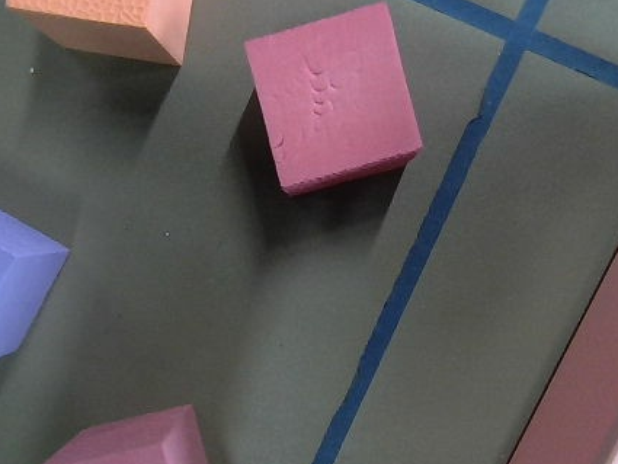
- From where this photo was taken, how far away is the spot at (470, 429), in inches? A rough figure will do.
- 13 in
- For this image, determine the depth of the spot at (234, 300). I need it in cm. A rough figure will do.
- 33 cm
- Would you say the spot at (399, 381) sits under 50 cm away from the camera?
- Yes
